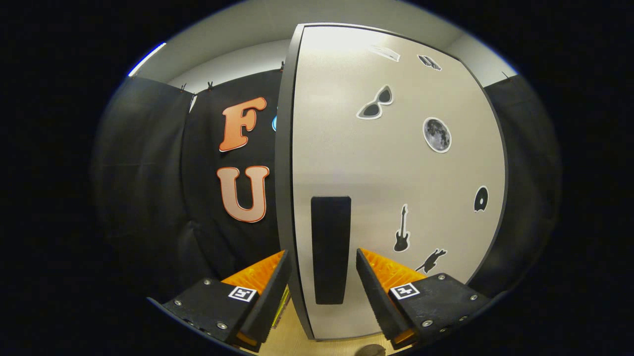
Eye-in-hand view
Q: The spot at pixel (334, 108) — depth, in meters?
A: 0.149 m
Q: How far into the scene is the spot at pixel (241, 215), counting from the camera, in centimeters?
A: 70.5 cm
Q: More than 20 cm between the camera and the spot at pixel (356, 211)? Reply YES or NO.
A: NO
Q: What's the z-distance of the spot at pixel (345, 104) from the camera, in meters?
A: 0.148 m
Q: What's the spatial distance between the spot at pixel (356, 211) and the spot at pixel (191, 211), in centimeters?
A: 97.5 cm
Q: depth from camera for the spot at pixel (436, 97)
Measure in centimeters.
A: 14.1 cm
